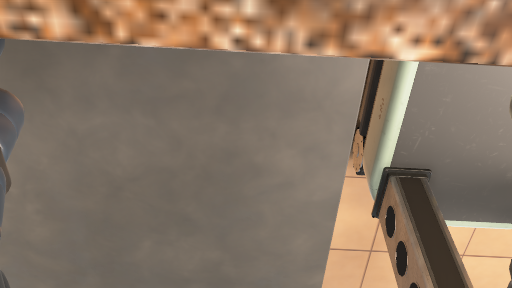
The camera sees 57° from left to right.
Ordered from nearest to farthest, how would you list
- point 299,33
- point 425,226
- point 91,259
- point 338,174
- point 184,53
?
point 299,33
point 184,53
point 338,174
point 91,259
point 425,226

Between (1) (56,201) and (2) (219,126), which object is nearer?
(2) (219,126)

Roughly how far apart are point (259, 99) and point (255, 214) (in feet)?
0.484

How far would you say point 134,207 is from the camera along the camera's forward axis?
0.525 meters

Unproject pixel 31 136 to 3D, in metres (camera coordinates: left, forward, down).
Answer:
(0.223, 0.471, -0.007)

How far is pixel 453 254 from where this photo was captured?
81.8 centimetres

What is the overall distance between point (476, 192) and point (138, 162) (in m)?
0.813

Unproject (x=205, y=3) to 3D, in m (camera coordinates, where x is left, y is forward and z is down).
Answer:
(0.010, 0.096, -0.028)

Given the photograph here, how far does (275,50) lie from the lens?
0.334 ft

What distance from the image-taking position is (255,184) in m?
0.503

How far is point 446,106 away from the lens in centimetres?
90.7

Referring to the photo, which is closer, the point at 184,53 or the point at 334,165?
the point at 184,53

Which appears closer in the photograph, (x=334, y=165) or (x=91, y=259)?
(x=334, y=165)

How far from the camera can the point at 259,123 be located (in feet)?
1.504

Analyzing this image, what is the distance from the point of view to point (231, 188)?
507mm

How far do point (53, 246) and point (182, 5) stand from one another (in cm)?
54.0

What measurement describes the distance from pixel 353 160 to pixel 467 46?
3.855 ft

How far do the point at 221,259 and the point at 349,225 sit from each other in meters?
0.950

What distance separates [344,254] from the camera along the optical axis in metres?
1.534

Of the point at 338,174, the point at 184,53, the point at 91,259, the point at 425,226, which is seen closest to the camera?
the point at 184,53

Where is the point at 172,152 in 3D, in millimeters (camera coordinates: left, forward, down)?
(84, 480, 9)

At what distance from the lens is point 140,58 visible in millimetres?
420

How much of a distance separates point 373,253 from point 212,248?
1.083 metres
